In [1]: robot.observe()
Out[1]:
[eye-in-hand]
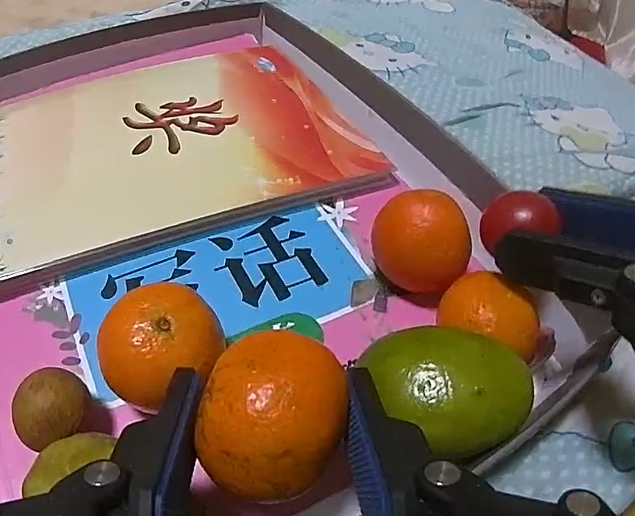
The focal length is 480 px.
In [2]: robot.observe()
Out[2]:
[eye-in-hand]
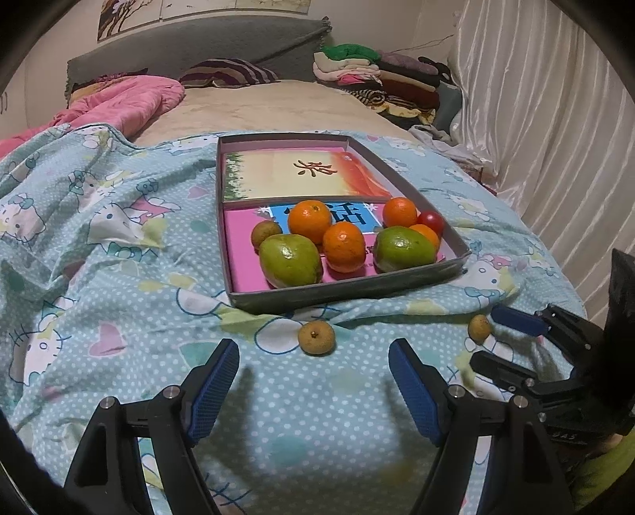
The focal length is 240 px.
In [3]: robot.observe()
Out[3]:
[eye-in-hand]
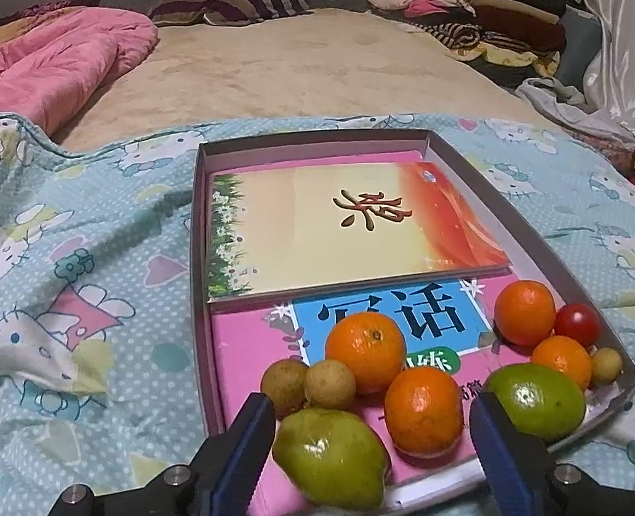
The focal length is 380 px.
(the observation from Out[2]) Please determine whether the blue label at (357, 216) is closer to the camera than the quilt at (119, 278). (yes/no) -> no
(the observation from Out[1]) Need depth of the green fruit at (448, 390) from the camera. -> 0.120 m
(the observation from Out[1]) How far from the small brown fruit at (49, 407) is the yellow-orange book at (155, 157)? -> 0.129 m
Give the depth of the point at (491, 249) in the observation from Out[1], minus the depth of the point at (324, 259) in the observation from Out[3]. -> -0.078 m
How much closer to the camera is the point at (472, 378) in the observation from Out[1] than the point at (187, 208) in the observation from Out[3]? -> 0.176 m
